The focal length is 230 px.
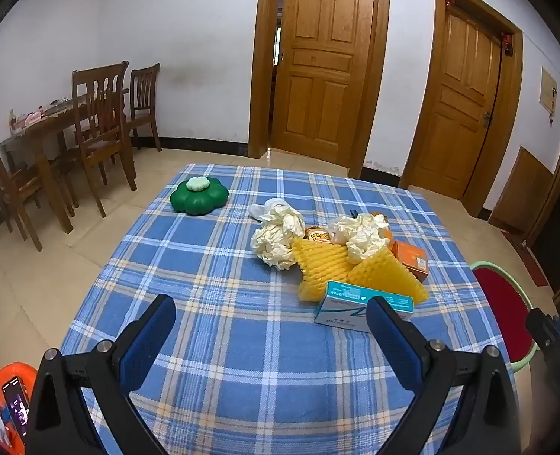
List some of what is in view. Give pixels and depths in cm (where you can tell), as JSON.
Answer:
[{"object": "blue plaid tablecloth", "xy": [219, 289], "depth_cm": 24.0}, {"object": "phone", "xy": [13, 405]}, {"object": "orange box", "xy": [412, 260], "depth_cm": 22.7}]

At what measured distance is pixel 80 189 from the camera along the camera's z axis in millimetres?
1413

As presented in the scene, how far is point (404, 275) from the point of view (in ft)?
0.613

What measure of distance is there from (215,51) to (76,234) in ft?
5.681

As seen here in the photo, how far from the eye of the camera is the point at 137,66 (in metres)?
1.534

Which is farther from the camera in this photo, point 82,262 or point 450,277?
point 82,262

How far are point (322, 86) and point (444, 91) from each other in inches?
44.18

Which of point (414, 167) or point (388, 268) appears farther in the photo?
point (414, 167)

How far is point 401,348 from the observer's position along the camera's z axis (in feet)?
0.223

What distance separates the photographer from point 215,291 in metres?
0.236

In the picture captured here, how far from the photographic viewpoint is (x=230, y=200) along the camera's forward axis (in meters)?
0.381

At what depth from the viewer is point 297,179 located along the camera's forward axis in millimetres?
465

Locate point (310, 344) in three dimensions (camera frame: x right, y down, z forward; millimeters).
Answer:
(30, 112, 197)

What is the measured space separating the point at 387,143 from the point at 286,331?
1795mm

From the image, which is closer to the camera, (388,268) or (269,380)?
(269,380)

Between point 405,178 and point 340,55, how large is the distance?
117.9 centimetres

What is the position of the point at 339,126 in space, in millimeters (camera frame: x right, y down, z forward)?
(527, -887, 1820)

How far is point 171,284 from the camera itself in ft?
0.773
